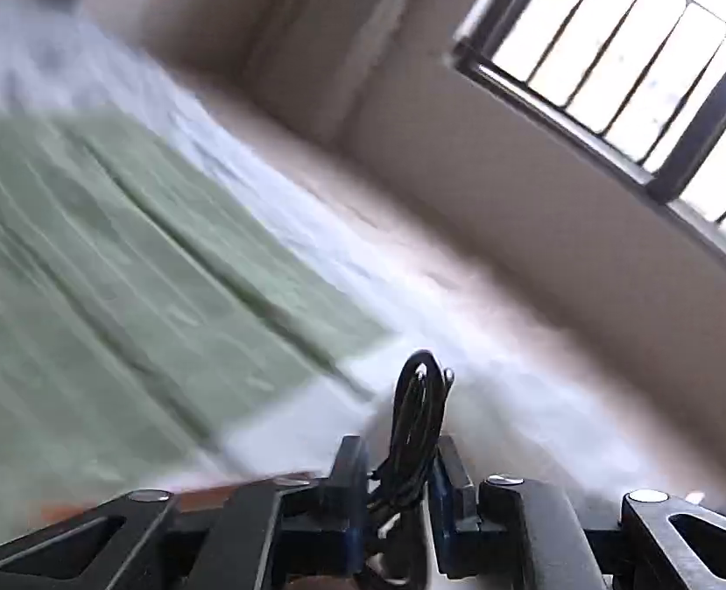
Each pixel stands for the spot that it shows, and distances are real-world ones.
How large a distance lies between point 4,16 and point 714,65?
168.2 cm

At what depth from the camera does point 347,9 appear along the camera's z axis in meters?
1.754

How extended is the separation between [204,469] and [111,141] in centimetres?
52.4

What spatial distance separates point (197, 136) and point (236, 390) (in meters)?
0.590

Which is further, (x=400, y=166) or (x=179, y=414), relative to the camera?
(x=400, y=166)

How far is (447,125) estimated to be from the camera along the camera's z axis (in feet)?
5.847

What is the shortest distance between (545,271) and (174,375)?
1.371m

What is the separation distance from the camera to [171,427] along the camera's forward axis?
467mm

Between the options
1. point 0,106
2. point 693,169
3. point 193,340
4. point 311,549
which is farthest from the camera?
point 693,169

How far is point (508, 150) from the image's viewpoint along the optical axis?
172.1 cm

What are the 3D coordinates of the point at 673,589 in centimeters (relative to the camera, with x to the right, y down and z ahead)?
(3.8, 3.7, 6.9)

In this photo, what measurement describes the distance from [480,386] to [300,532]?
705 mm

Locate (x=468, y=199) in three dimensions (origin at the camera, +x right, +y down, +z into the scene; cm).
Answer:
(29.2, -26.6, 178.4)

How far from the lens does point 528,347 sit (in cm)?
136.5

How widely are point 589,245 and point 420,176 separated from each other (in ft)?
1.680

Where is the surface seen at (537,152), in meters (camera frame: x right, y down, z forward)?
(0.465, -0.383, 1.686)

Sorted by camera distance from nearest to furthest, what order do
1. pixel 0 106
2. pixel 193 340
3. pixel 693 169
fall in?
pixel 193 340
pixel 0 106
pixel 693 169

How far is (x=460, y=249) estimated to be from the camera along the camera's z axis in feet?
5.580

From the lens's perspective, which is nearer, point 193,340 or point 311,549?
point 311,549

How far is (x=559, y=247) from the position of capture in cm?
169.5

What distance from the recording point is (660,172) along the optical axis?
159.7 cm

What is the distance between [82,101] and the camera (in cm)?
87.2
